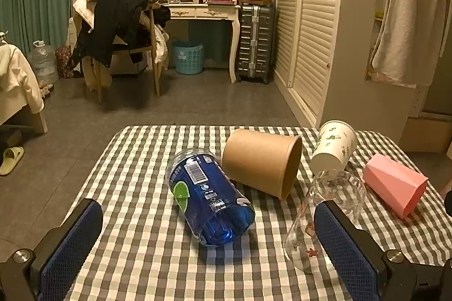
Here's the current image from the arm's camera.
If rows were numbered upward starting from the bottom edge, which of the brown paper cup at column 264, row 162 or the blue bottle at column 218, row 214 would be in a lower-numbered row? the blue bottle
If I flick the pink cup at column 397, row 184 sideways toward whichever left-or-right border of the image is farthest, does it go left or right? left
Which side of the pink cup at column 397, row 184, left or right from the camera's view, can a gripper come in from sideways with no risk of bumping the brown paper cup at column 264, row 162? right
